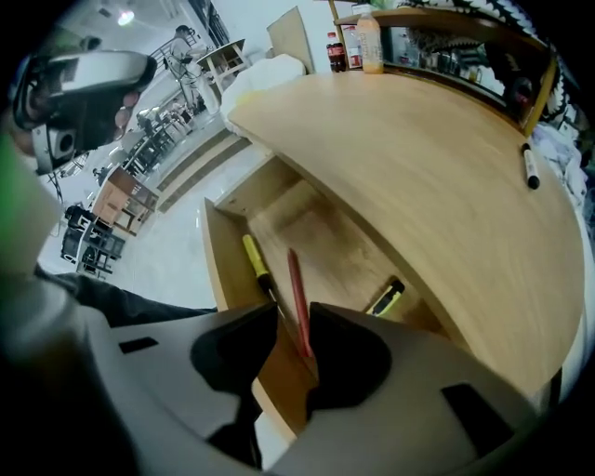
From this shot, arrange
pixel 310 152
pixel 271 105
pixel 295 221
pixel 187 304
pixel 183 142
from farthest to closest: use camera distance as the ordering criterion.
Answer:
pixel 183 142
pixel 187 304
pixel 271 105
pixel 295 221
pixel 310 152

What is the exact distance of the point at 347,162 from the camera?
0.10 meters

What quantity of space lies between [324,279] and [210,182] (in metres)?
1.40

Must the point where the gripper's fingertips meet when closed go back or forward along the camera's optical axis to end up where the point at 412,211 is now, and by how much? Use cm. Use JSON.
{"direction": "back", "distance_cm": 3.4}

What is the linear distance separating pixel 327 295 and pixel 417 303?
114 millimetres

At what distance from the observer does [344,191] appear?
9.3 cm

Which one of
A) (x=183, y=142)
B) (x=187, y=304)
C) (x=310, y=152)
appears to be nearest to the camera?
(x=310, y=152)

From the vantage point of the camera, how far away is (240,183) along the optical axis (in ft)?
0.73

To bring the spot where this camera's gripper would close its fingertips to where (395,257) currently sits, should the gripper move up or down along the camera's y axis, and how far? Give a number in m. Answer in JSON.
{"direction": "up", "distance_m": 0.041}

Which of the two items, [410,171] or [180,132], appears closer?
[410,171]

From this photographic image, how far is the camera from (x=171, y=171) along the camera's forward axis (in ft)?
4.03

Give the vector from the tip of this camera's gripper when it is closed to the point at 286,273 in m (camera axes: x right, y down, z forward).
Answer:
(-0.006, 0.002, 0.095)

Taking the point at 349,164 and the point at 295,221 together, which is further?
the point at 295,221

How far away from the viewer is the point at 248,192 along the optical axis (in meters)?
0.24

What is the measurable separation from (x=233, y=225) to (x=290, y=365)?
23.2 cm

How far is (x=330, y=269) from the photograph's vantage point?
183 mm

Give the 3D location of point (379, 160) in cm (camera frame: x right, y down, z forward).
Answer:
(6.8, -6.1, 9.6)

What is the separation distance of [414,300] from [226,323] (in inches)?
7.62

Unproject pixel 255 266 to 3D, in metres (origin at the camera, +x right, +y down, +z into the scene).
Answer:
(-0.061, 0.046, 0.209)

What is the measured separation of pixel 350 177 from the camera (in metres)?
0.10

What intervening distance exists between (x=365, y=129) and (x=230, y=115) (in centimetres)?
45.7

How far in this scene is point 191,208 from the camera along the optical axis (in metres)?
1.10

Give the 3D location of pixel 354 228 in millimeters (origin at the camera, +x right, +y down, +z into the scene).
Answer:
(85, -11, 194)

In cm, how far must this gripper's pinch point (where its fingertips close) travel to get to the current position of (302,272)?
8.9

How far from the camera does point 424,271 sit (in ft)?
0.19

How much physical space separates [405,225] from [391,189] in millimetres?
28

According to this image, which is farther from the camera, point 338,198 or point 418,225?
point 338,198
